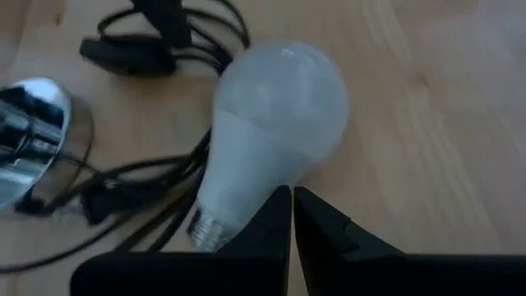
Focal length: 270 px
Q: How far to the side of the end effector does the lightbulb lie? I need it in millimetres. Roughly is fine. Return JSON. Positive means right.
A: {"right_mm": -3}
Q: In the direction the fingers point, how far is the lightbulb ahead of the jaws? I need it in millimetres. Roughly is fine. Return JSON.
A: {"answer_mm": 13}
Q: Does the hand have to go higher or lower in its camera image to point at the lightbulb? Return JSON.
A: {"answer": "up"}
